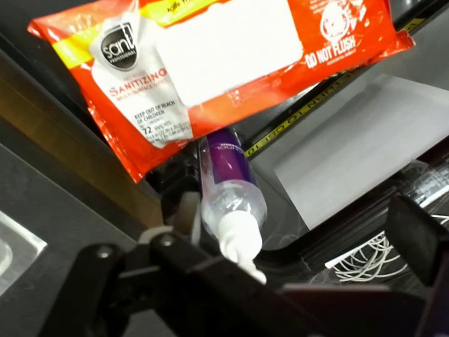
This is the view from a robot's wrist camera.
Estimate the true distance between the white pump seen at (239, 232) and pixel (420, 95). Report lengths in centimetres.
32.9 centimetres or so.

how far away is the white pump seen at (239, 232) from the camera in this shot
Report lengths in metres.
I'd say 0.209 metres.

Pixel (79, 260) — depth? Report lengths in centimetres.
Maybe 10.3 centimetres.

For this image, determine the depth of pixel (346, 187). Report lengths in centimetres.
Close to 37.8 centimetres.

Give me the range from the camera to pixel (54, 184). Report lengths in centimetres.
Approximately 33.0 centimetres.

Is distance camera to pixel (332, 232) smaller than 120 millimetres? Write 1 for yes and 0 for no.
0

